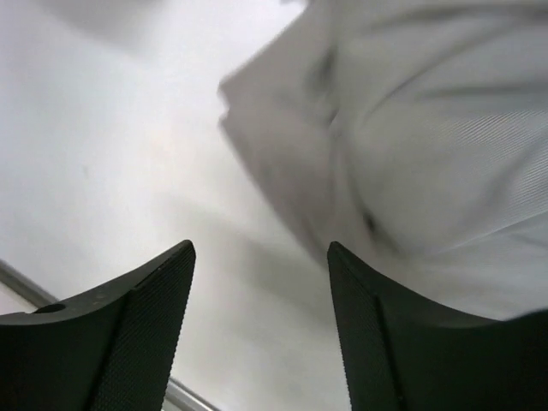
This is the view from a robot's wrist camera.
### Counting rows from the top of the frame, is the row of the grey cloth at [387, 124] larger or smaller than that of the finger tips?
The row number is smaller for the grey cloth at [387, 124].

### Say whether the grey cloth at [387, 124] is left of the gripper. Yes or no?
No.

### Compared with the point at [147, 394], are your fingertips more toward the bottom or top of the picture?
The fingertips are closer to the top edge than the point at [147, 394].

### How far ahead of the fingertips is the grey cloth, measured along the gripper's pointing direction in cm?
6.9 cm more.

